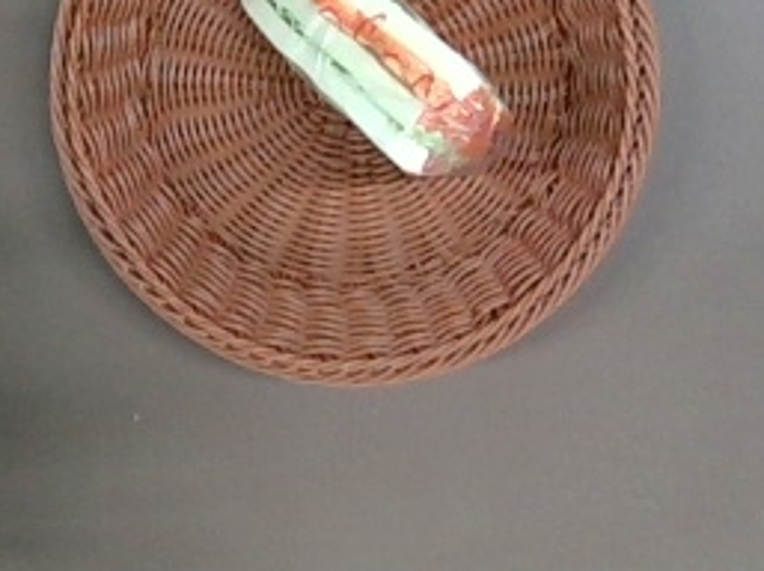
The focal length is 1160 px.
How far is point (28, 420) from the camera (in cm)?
64.9
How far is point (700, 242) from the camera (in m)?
0.615
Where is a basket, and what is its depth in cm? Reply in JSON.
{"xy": [230, 197], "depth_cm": 60.8}
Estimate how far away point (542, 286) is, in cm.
57.2
